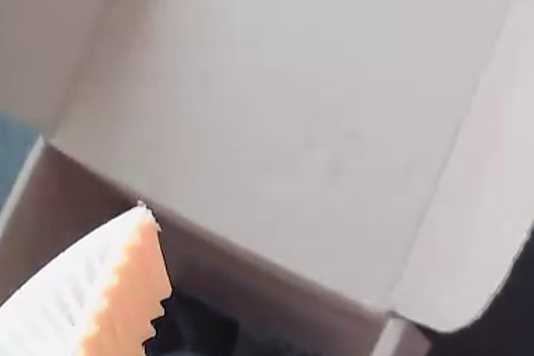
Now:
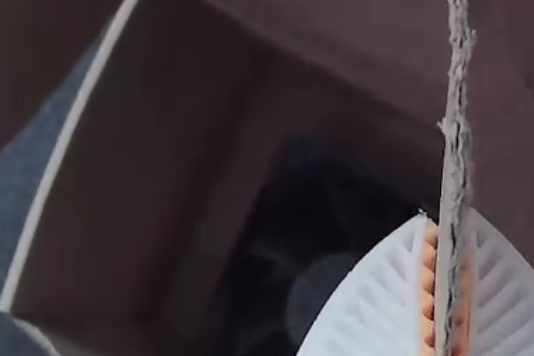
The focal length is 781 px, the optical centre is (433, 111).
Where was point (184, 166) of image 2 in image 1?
hidden
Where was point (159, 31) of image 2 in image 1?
[49, 184]
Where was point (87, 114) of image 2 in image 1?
[1, 242]
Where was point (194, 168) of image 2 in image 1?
hidden
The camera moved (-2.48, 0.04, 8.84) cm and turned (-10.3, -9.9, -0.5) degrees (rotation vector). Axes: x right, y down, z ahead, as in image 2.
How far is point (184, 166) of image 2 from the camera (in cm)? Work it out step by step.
Same point in image 1: hidden, so can't triangulate
Depth: about 28.1 cm
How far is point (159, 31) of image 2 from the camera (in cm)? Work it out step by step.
Same point in image 1: (49, 184)
Lens distortion: too large to triangulate
Depth: about 23.9 cm
